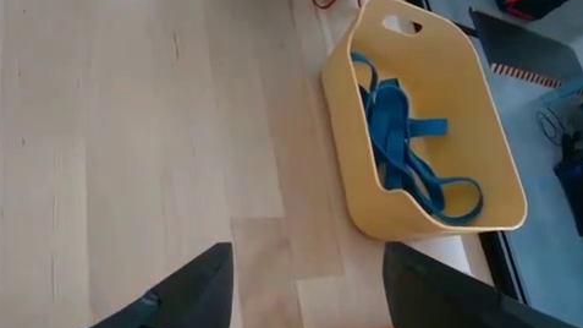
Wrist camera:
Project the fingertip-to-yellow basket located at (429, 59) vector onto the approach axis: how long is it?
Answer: 32.4 cm
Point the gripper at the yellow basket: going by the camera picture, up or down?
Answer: Up
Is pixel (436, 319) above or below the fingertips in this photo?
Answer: Below
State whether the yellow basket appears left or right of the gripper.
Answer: Right
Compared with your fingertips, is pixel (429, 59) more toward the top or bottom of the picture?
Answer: Top
